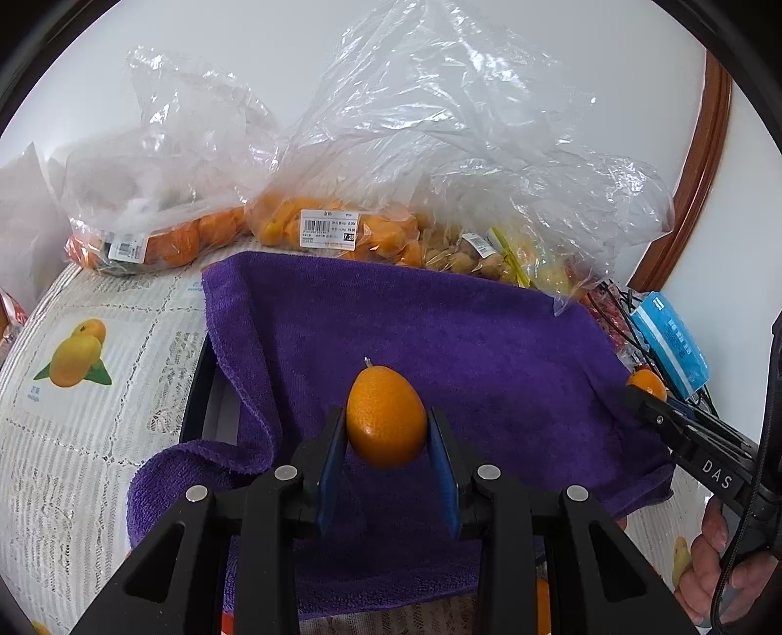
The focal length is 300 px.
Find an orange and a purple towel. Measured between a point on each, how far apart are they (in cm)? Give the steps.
Orange: at (384, 415), depth ≈ 10.2 cm
Purple towel: at (525, 382), depth ≈ 21.8 cm
Difference in the image plane ≈ 11.1 cm
Depth difference = 21.8 − 10.2 = 11.6 cm
Total distance = √(difference in the image plane² + depth difference²) = √(11.1² + 11.6²) = 16.1 cm
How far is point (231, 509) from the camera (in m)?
0.063
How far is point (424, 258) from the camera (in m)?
0.285
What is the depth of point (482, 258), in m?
0.290
